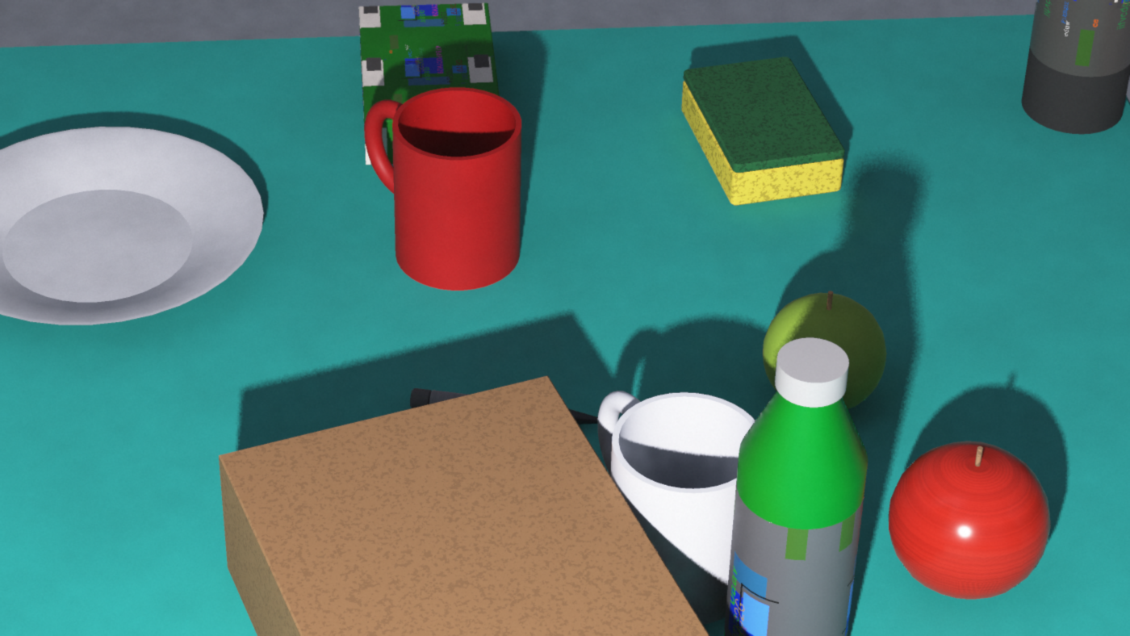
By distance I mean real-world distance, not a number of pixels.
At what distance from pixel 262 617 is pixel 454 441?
0.118m

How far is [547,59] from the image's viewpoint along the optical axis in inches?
63.51

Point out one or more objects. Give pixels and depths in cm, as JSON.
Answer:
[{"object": "mug", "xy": [452, 194], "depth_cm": 139.3}, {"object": "sponge", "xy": [762, 131], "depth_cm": 150.6}]

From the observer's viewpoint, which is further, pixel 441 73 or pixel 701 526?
pixel 441 73

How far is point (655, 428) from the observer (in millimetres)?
1246

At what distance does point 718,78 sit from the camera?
5.077 ft

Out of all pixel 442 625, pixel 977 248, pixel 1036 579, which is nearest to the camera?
pixel 442 625

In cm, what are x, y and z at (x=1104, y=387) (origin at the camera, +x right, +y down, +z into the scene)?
(27.9, 3.6, 138.0)

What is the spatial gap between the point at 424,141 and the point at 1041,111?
376mm

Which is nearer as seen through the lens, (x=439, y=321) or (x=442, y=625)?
(x=442, y=625)

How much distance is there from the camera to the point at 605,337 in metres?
1.403

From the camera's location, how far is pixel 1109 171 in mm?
1532

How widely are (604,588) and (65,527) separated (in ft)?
0.944

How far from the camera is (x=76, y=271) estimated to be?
1432 mm

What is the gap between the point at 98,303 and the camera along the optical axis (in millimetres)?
1408

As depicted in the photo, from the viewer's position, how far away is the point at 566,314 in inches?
55.83

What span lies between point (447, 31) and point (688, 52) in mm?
152

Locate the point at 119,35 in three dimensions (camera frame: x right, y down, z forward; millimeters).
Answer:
(-515, -326, 3082)
